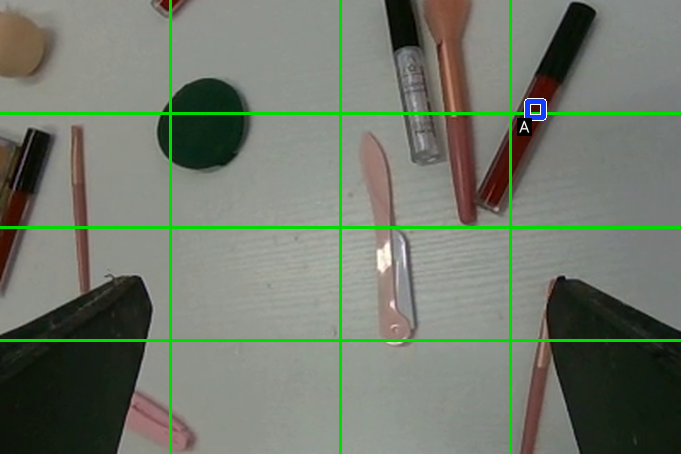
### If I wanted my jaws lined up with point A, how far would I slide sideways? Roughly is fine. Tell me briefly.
Something like 3 inches right.

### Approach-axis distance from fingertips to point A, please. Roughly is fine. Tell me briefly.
6 inches along the approach axis.

